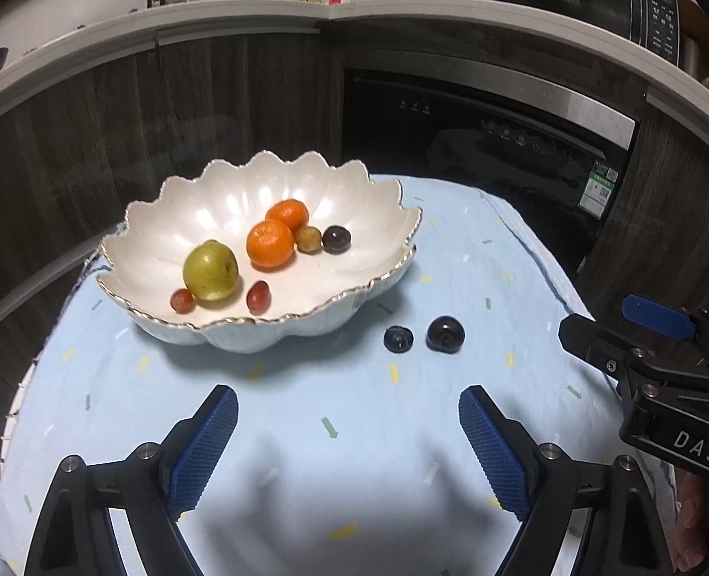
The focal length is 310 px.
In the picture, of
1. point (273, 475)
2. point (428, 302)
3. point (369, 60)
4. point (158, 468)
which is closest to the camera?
point (158, 468)

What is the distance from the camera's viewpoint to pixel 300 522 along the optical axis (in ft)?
0.42

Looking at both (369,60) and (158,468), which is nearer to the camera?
(158,468)

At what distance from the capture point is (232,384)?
19.3cm

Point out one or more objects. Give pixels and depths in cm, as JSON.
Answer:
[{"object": "blue-clothed counter", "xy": [352, 464], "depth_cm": 15.8}]

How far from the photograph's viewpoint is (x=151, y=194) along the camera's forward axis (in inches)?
18.53

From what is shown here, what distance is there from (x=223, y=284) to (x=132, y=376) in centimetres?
10.6

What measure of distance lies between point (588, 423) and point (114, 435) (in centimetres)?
35.2

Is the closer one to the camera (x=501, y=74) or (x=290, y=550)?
(x=290, y=550)

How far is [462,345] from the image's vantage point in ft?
0.75

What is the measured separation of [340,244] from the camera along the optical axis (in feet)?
0.96

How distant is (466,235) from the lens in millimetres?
353

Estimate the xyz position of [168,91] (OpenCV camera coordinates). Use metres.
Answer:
(-0.320, -0.353, 0.381)

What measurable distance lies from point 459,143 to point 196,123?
485 millimetres

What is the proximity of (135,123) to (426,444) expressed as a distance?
0.60m

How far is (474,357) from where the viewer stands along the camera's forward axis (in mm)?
220

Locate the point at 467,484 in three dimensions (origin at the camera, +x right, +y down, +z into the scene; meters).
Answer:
(0.069, 0.117, 0.147)

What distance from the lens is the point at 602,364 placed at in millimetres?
94
